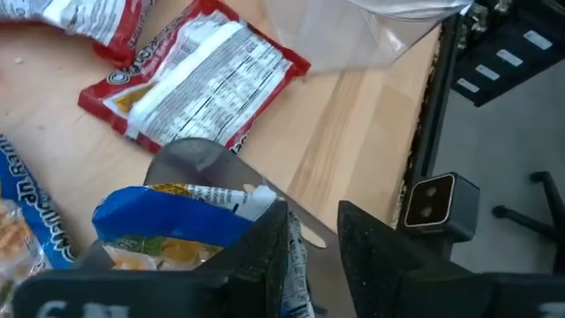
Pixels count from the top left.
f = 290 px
To reach the blue packet located at (169, 221), the hand has to go left.
To reach the black frame rail located at (432, 132), the hand has to go right.
In the gripper's forward direction, the gap from the tips to the black frame rail located at (432, 132) measures twenty centimetres.
The range from the camera to the blue packet located at (169, 221) is nine centimetres.
